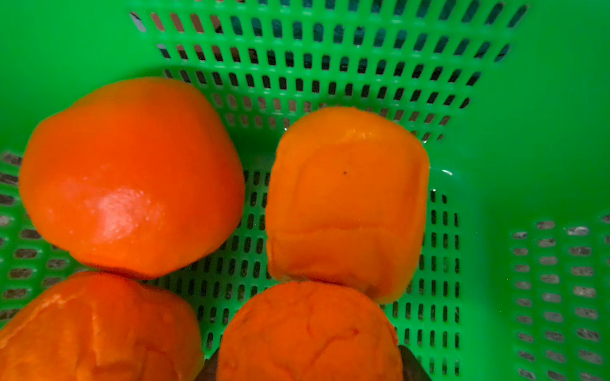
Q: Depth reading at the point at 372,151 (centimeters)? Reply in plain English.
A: 9.0 cm or so.
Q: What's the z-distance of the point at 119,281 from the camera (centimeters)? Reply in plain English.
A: The camera is 10.0 cm from the point at 119,281.
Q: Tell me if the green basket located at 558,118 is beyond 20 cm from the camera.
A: Nope
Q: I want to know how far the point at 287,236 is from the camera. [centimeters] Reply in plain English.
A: About 8.8 cm from the camera.
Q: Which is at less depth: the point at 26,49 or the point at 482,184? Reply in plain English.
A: The point at 26,49 is in front.
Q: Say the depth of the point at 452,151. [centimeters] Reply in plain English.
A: 14.1 cm, roughly.
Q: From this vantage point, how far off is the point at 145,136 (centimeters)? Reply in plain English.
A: Maybe 9.0 cm.
